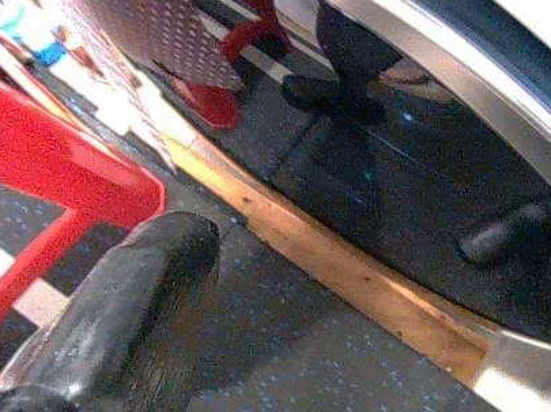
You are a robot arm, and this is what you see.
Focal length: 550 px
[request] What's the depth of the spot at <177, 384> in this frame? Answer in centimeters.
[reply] Estimated at 7.4cm.
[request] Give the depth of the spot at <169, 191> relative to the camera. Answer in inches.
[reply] That's 28.3in.
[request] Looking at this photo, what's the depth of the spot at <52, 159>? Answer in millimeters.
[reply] I'd estimate 508mm.
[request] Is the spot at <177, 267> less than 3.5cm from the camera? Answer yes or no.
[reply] no
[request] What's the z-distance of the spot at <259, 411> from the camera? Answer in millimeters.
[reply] Close to 624mm.
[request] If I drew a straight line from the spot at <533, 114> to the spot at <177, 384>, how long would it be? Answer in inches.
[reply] ~5.2in
